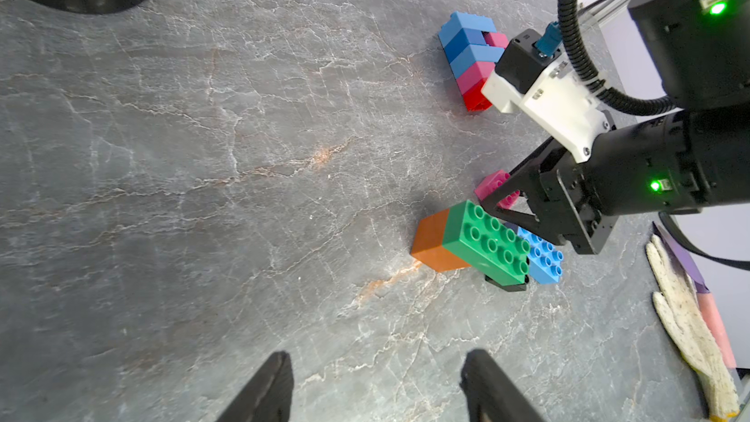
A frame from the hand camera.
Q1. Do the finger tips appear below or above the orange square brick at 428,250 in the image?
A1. Below.

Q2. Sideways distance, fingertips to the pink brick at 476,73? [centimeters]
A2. Right by 11 cm.

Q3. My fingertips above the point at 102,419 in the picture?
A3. Yes.

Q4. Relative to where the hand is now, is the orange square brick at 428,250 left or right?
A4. Right.

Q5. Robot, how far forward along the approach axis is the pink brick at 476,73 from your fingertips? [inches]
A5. ~11 in.

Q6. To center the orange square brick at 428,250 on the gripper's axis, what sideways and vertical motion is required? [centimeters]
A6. Right by 4 cm and down by 5 cm.

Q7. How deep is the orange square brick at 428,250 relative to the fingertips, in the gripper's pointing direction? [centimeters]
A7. ~13 cm.

